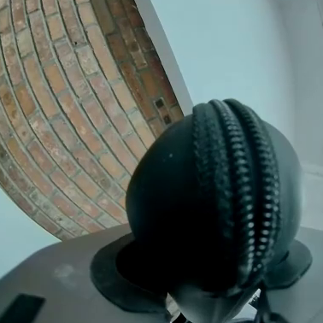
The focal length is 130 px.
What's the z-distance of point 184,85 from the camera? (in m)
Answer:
0.393
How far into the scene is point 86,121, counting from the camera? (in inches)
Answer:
16.7
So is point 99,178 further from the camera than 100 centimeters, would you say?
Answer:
No
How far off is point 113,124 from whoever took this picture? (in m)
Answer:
0.463
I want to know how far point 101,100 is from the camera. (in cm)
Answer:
42.4
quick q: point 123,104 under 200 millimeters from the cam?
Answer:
No
